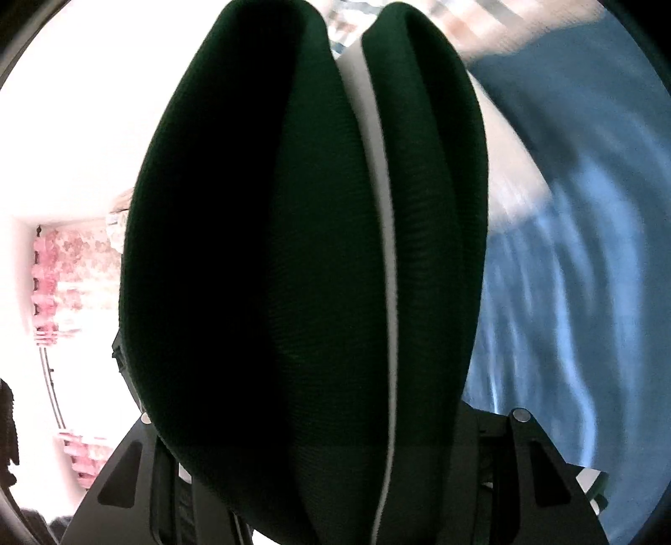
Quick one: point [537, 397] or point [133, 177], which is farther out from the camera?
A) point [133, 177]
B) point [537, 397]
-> A
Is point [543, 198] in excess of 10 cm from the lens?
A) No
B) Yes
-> B
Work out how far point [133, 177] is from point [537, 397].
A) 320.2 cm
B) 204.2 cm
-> B
